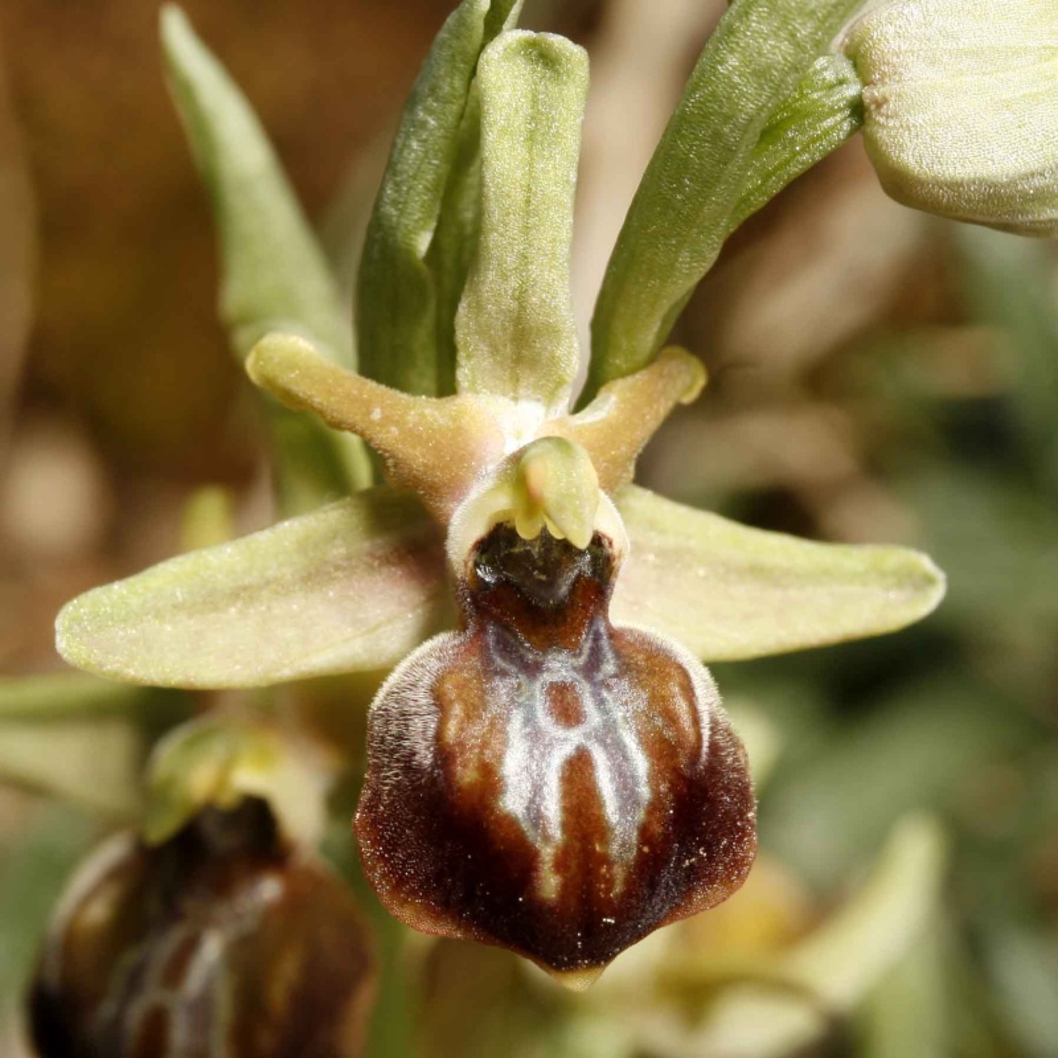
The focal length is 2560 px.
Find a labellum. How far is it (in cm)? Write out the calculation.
Position in the image: (550, 770)
Edge pixels: (499, 524), (598, 972)
Size in the image = √((598 − 499)² + (972 − 524)²) = 459 px
Physical size ≈ 1.2 cm
Depth = focal length × physical size ÷ size in the image = 2560 × 1.2 ÷ 459 = 6.7 cm
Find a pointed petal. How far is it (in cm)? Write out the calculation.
Position in the image: (271, 602)
Edge pixels: (60, 650), (443, 562)
Size in the image = √((443 − 60)² + (650 − 562)²) = 393 px
Physical size ≈ 1.1 cm
Depth = focal length × physical size ÷ size in the image = 2560 × 1.1 ÷ 393 = 7.2 cm
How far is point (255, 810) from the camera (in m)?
0.085
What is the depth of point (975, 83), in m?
0.069
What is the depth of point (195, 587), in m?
0.071
